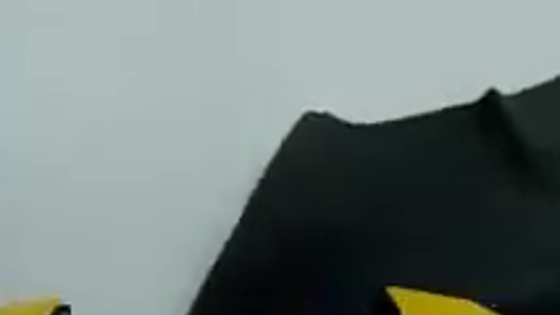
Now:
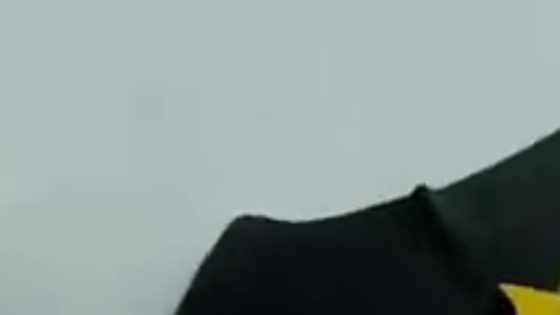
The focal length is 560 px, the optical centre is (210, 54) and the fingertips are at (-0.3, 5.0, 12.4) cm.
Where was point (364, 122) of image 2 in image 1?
[427, 28]
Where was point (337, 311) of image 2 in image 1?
[411, 209]
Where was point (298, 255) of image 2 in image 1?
[368, 154]
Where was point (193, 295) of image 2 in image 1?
[263, 187]
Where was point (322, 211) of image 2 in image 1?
[390, 113]
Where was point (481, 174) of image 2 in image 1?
[550, 82]
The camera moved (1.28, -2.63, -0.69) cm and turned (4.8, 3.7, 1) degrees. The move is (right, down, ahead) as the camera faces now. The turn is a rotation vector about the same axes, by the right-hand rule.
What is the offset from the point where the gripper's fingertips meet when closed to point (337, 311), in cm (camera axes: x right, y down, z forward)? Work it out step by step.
Match in image 1: (411, 209)
Lens distortion: too large to triangulate
Depth ~ 18.8 cm
Right of the camera ~ 4.7 cm
Down from the camera ~ 9.5 cm
From the fingertips = (right, down, depth) - fingertips = (4.7, 9.5, 18.8) - (-0.3, 5.0, 12.4) = (5.0, 4.5, 6.4) cm
Between the fingers? no
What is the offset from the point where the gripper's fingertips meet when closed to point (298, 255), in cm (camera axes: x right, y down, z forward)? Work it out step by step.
Match in image 1: (368, 154)
Lens distortion: too large to triangulate
Depth ~ 21.1 cm
Right of the camera ~ 3.5 cm
Down from the camera ~ 8.0 cm
From the fingertips = (right, down, depth) - fingertips = (3.5, 8.0, 21.1) - (-0.3, 5.0, 12.4) = (3.8, 3.0, 8.7) cm
Between the fingers? no
